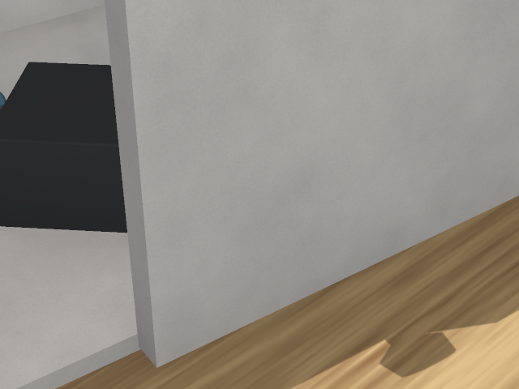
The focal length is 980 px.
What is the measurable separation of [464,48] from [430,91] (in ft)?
0.071

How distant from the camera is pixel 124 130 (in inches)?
12.59

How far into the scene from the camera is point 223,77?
322 millimetres

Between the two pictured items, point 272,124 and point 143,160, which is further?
point 272,124

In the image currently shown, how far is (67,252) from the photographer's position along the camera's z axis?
1.381 feet

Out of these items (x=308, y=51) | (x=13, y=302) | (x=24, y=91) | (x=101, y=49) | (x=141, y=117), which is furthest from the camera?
(x=101, y=49)

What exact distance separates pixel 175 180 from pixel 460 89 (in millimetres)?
134

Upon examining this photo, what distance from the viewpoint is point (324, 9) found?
13.13 inches

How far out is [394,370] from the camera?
1.234ft

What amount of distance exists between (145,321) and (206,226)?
45 millimetres

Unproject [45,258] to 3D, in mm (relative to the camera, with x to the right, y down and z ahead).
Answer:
(-91, 27, 418)

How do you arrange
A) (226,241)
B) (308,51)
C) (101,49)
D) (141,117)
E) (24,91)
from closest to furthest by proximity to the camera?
(141,117)
(308,51)
(226,241)
(24,91)
(101,49)

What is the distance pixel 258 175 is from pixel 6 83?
0.784ft

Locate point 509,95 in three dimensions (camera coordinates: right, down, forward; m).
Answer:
(0.107, -0.043, 0.421)

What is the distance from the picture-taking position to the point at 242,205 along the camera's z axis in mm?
357

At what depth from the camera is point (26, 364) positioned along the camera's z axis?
367 mm

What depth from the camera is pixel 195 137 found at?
0.328 meters

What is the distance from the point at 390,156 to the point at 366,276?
0.190 feet

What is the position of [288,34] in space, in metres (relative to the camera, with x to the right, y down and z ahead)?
(0.010, -0.054, 0.329)

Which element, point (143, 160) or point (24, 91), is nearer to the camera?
point (143, 160)

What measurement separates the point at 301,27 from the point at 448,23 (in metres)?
0.073

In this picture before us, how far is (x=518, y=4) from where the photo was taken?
39.4 cm
